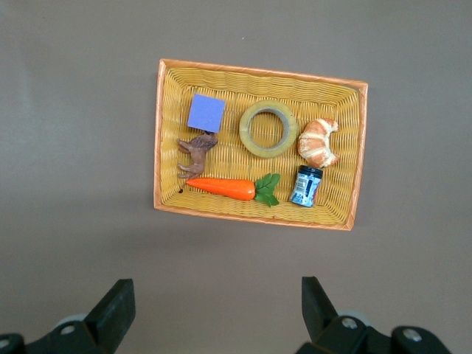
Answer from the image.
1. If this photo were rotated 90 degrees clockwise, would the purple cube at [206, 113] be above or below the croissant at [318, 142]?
above
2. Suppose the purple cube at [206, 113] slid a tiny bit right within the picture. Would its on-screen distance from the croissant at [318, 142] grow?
no
